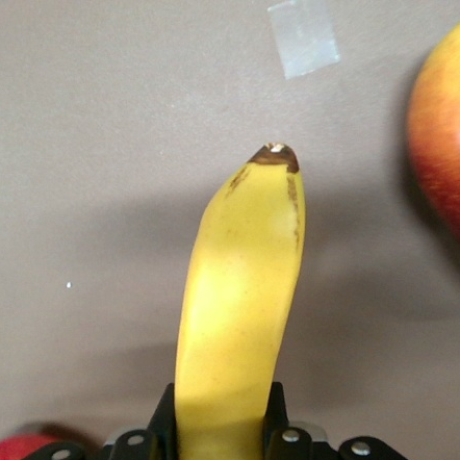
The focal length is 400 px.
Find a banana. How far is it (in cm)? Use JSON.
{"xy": [248, 249], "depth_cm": 12.7}
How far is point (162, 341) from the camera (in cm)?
20.8
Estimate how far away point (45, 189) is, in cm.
19.1
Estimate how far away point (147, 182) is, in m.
0.187
